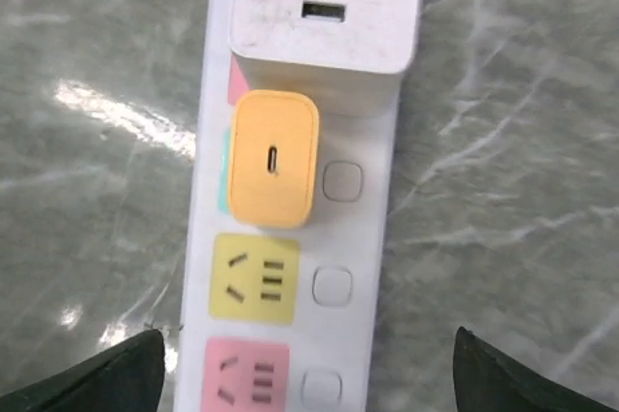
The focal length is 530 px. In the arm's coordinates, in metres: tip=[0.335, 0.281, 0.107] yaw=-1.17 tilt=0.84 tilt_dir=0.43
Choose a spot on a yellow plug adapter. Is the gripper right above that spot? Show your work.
Yellow plug adapter: pixel (276, 122)
Going straight down, the gripper lands at: (315, 320)
Gap right in the image ≈ -0.010 m
Gap up in the image ≈ 0.068 m
Image right, in the arm's axes = (cos(yaw), sin(yaw)) = (cos(-1.17), sin(-1.17)) = (0.390, -0.921)
Image up, in the arm's axes = (-sin(yaw), cos(yaw)) = (0.921, 0.390)
Move = gap right × image right + gap up × image up = -0.010 × (0.390, -0.921) + 0.068 × (0.921, 0.390) = (0.059, 0.036) m
Target = tip + move = (0.335, 0.281) + (0.059, 0.036) = (0.394, 0.317) m
Length of the move = √(0.059² + 0.036²) = 0.069 m
Lined up (within 0.02 m)? 0.069 ≥ 0.02, so no
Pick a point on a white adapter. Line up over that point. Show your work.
White adapter: pixel (323, 31)
Going straight down, the gripper lands at: (315, 320)
Gap right in the image ≈ 0.006 m
Gap up in the image ≈ 0.090 m
Image right, in the arm's axes = (cos(yaw), sin(yaw)) = (cos(-1.17), sin(-1.17)) = (0.390, -0.921)
Image up, in the arm's axes = (-sin(yaw), cos(yaw)) = (0.921, 0.390)
Move = gap right × image right + gap up × image up = 0.006 × (0.390, -0.921) + 0.090 × (0.921, 0.390) = (0.085, 0.030) m
Target = tip + move = (0.335, 0.281) + (0.085, 0.030) = (0.420, 0.311) m
Length of the move = √(0.085² + 0.030²) = 0.090 m
Already lined up (within 0.02 m)? 0.090 ≥ 0.02, so no
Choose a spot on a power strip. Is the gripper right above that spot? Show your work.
Power strip: pixel (279, 294)
Going straight down, the gripper lands at: (315, 320)
Gap right in the image ≈ -0.014 m
Gap up in the image ≈ 0.010 m
Image right, in the arm's axes = (cos(yaw), sin(yaw)) = (cos(-1.17), sin(-1.17)) = (0.390, -0.921)
Image up, in the arm's axes = (-sin(yaw), cos(yaw)) = (0.921, 0.390)
Move = gap right × image right + gap up × image up = -0.014 × (0.390, -0.921) + 0.010 × (0.921, 0.390) = (0.004, 0.017) m
Target = tip + move = (0.335, 0.281) + (0.004, 0.017) = (0.339, 0.298) m
Length of the move = √(0.004² + 0.017²) = 0.017 m
Lined up (within 0.02 m)? 0.017 < 0.02, so yes
